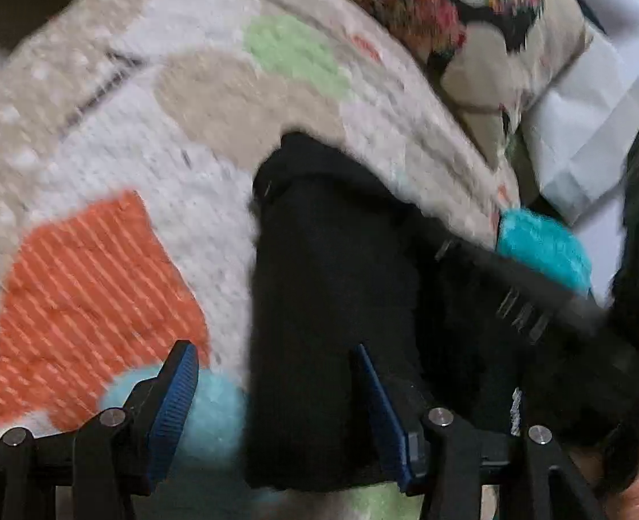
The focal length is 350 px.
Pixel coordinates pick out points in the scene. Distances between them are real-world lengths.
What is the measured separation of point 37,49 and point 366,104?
251mm

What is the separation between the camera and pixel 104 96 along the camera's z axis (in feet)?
0.423

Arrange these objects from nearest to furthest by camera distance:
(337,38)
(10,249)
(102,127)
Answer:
(10,249) < (102,127) < (337,38)

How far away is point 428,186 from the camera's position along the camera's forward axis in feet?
1.081

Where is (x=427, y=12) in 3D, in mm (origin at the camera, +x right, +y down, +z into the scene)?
(142, -297, 340)

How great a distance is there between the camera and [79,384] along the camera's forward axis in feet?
0.309

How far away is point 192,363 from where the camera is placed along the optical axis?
11.1 cm

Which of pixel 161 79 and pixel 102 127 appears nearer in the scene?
pixel 102 127

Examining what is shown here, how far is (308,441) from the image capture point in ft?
0.368

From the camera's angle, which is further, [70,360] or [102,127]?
[102,127]

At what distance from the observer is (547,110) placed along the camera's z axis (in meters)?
0.526

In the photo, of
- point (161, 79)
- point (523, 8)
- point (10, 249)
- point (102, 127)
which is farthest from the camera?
point (523, 8)

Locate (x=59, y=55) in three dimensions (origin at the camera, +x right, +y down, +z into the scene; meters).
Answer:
(-0.134, -0.110, 0.126)

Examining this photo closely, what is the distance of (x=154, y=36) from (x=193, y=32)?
0.026 meters

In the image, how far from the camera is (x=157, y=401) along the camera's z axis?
8.0 cm

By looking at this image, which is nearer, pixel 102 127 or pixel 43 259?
pixel 43 259

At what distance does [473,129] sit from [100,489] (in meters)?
0.546

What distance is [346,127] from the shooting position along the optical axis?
9.74 inches

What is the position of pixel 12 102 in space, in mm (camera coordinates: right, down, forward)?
(-147, -78, 109)

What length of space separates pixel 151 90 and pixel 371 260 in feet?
0.437

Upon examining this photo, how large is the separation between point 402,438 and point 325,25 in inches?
12.24

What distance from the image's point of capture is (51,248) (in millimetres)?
101

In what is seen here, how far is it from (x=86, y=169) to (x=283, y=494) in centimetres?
16.6
